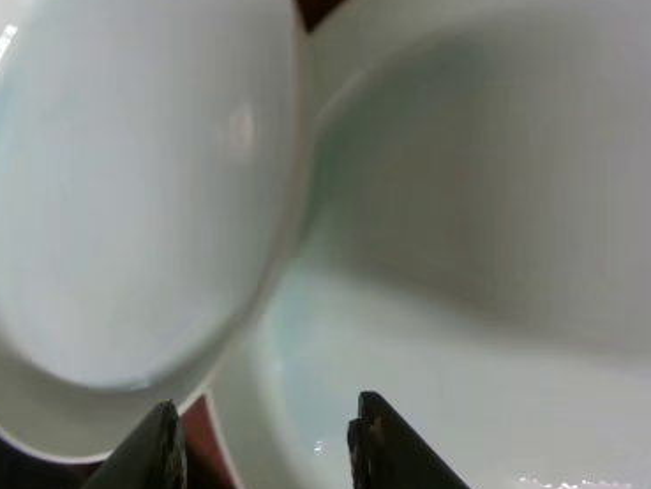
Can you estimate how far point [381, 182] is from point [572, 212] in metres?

0.048

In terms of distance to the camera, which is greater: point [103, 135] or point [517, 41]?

point [103, 135]

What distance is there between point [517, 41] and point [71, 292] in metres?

0.169

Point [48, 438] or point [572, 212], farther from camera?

point [48, 438]

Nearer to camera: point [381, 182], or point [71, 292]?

point [381, 182]

